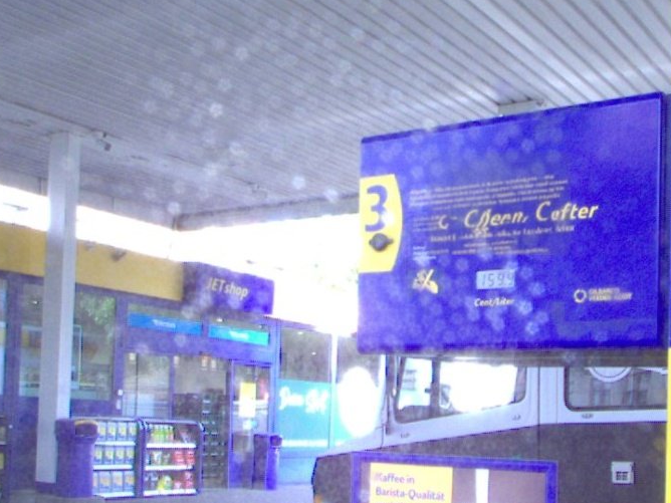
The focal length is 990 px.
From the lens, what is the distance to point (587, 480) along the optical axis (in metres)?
5.29

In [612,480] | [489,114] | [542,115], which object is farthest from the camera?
[612,480]

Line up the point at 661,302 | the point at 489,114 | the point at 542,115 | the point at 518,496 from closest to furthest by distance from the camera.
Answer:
1. the point at 661,302
2. the point at 542,115
3. the point at 489,114
4. the point at 518,496

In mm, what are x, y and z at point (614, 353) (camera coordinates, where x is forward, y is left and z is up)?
(1438, -426, -148)

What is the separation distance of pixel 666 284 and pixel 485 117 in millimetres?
423

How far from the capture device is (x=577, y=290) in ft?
4.10

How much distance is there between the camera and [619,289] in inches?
48.5

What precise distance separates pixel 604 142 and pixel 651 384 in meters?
0.34

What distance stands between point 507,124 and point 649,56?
223 millimetres

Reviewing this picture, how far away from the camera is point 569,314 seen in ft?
4.10

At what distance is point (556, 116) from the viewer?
4.38 feet

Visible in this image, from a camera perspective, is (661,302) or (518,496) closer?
(661,302)

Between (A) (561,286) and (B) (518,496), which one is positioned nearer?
(A) (561,286)

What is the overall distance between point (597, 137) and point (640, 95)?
23cm

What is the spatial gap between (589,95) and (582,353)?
337 millimetres

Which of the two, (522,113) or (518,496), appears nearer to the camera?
(522,113)

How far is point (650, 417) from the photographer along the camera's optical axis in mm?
1318

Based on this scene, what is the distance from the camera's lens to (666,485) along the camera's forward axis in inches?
198

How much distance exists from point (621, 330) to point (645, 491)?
425 centimetres

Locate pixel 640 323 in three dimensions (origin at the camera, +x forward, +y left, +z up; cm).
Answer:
(141, -46, -10)

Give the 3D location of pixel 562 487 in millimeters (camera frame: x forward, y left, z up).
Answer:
(5426, -1338, -1284)

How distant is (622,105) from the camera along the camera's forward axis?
1.28 metres

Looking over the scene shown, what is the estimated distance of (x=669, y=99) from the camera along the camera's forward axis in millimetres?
1232
